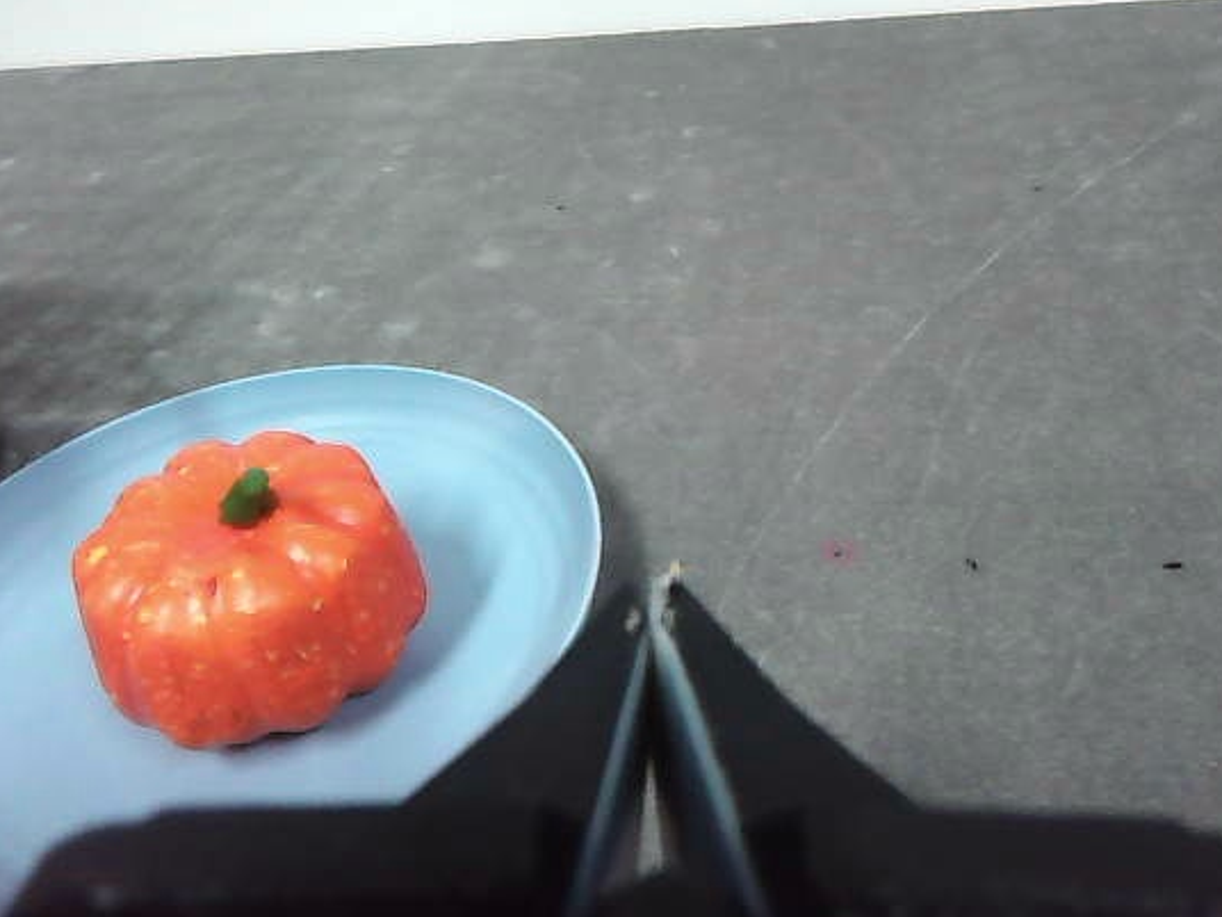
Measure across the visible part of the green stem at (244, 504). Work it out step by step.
True size ~ 1.3 cm
Edges: (227, 523), (267, 482)
Size in the image = sqrt((267 - 227)**2 + (523 - 482)**2) = 57 px
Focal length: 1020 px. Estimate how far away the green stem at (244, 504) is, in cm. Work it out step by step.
Depth = focal length * true size / size in the image = 1020 * 1.3 / 57 = 23.3 cm
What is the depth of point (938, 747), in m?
0.243
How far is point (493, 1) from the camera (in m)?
0.739
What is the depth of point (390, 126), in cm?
62.3
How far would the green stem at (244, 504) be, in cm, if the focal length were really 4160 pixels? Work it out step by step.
Depth = focal length * true size / size in the image = 4160 * 1.3 / 57 = 94.9 cm
